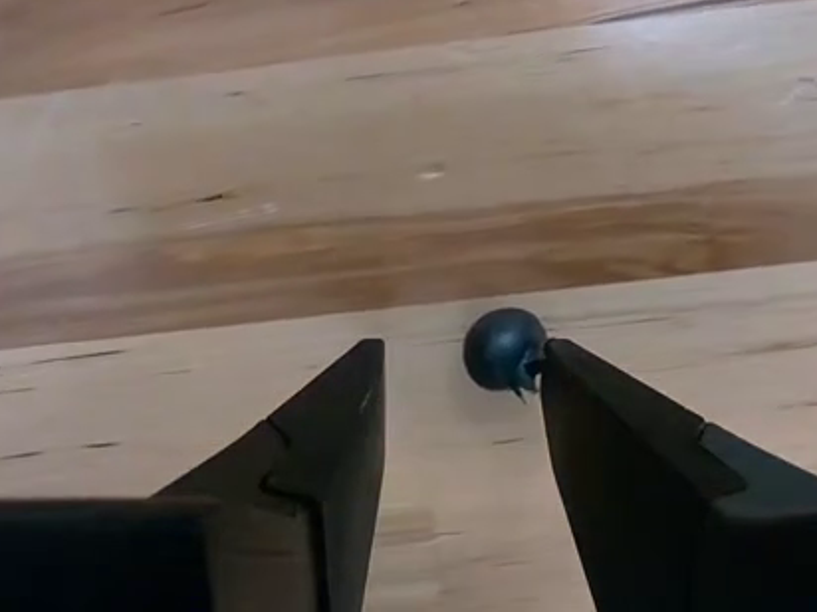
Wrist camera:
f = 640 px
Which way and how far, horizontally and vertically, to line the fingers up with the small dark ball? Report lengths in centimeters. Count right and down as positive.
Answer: (+0.5, -0.2)
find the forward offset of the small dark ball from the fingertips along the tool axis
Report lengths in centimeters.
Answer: 0.5
